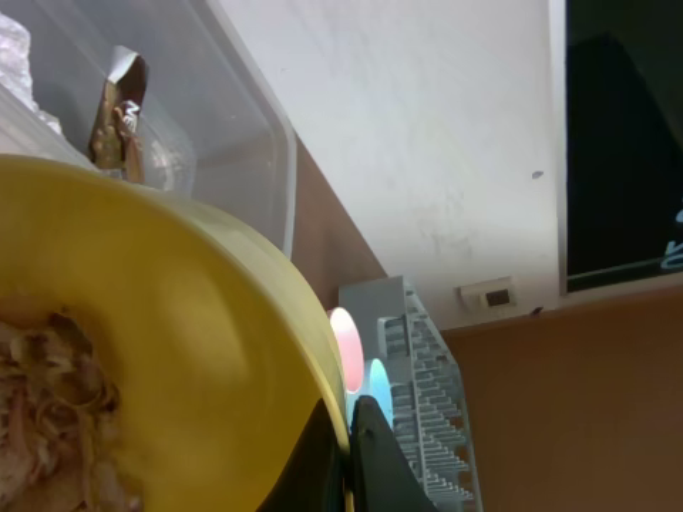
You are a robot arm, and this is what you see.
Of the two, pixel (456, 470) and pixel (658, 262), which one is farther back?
Pixel (658, 262).
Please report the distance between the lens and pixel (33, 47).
277 mm.
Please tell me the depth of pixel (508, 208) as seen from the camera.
858 mm.
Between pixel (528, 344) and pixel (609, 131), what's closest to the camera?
Pixel (609, 131).
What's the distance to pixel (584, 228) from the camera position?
916 mm.
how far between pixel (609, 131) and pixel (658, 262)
492 mm.
